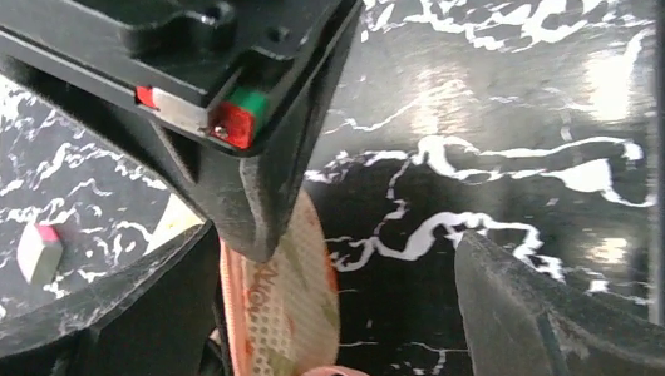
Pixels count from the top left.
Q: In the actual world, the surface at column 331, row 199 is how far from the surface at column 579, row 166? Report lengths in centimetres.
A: around 13.7 centimetres
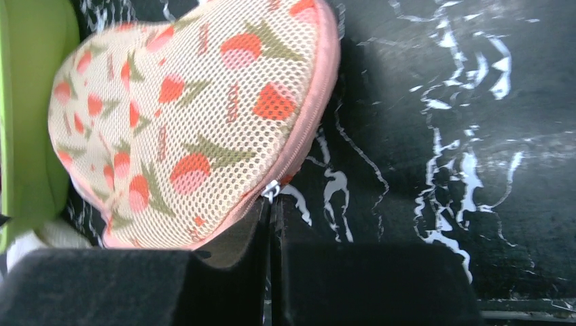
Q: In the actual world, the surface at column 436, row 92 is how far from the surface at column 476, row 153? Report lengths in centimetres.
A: around 4.4 centimetres
